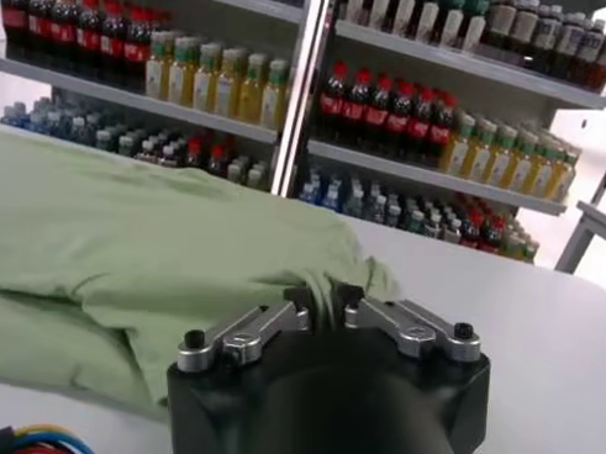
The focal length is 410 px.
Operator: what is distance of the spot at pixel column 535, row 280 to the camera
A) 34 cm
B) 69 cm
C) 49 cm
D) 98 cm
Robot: C) 49 cm
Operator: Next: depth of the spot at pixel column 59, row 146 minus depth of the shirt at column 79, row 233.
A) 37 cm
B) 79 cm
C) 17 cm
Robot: C) 17 cm
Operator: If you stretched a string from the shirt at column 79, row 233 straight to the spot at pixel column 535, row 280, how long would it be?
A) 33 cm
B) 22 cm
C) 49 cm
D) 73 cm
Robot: C) 49 cm
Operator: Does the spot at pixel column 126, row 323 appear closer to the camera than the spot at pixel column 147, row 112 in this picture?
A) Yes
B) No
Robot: A) Yes
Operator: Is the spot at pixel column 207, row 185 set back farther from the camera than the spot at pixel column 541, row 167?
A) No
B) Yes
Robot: A) No
